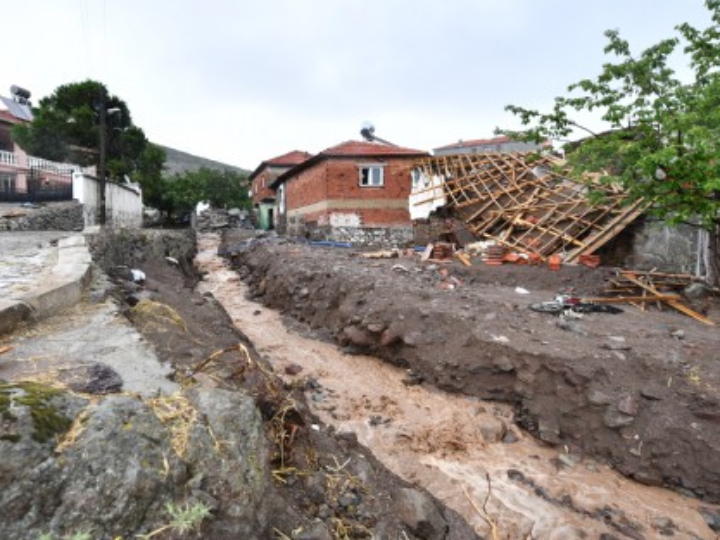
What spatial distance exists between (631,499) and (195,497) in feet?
15.6

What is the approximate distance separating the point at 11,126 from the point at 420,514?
26787 mm

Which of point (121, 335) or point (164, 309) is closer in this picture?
point (121, 335)

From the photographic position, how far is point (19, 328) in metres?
2.99

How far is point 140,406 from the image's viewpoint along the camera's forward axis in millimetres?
1964

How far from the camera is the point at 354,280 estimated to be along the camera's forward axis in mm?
9274

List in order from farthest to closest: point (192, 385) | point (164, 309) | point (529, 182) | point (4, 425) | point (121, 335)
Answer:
1. point (529, 182)
2. point (164, 309)
3. point (121, 335)
4. point (192, 385)
5. point (4, 425)

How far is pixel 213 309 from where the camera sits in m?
7.76

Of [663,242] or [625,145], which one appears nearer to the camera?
[625,145]

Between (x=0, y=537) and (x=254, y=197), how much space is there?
39.2 m

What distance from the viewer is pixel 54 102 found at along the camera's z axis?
1736 cm

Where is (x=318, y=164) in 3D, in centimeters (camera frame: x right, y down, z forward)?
(-210, -485, 1876)

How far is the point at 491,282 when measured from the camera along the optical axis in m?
11.0

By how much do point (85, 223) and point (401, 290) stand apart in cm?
996

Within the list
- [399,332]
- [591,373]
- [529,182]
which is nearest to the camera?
[591,373]

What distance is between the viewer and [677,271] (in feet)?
35.7

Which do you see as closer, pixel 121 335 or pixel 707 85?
pixel 121 335

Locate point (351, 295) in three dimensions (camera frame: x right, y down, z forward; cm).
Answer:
(-29, 55, 888)

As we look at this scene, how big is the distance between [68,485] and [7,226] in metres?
11.5

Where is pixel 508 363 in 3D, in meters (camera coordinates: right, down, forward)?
(1.99, 1.32, 6.31)

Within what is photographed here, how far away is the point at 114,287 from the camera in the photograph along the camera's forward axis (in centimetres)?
500

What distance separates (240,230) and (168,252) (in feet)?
59.7

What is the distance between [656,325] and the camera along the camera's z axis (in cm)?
739
